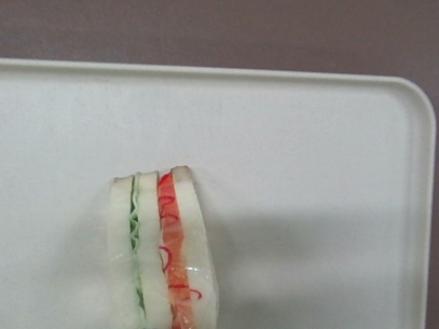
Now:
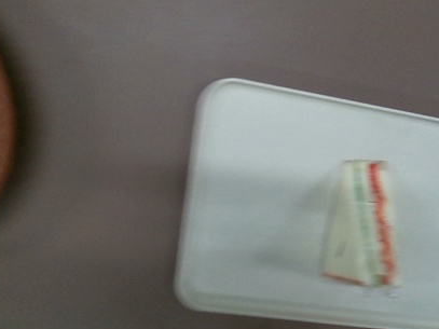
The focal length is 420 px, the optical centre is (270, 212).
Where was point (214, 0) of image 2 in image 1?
out of view
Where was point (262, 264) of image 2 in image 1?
out of view
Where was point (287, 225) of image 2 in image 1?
[24, 326]
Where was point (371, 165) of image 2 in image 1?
[161, 178]
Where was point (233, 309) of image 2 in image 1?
out of view
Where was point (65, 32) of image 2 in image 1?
out of view
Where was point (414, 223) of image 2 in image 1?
[276, 267]
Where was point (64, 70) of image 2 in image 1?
out of view
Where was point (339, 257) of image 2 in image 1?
out of view
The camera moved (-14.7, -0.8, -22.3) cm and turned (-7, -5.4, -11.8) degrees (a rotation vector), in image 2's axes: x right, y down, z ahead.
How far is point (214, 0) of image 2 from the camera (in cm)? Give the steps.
In image 1: out of view, so can't triangulate
Estimated depth ≈ 41.4 cm
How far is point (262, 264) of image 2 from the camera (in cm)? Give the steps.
In image 1: out of view, so can't triangulate
Estimated depth ≈ 49.4 cm
